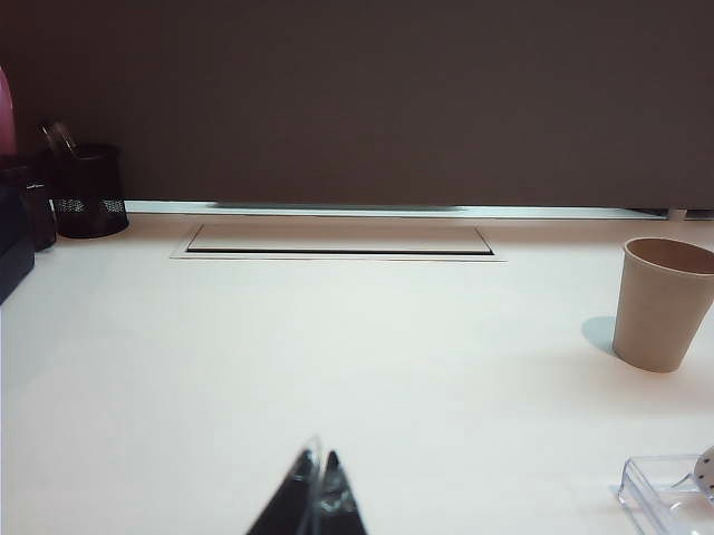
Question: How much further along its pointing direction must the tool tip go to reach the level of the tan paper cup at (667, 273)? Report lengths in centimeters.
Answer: The remaining forward travel before the fingers are even with the tan paper cup at (667, 273) is 25.8 centimeters.

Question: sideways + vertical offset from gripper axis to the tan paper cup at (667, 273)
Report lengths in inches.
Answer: In the gripper's own frame, pointing the fingers straight at the tan paper cup at (667, 273) calls for a shift of 8.8 inches to the right and 4.0 inches down.

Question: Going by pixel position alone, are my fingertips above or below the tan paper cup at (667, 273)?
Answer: The fingertips appear below the tan paper cup at (667, 273) in the picture.

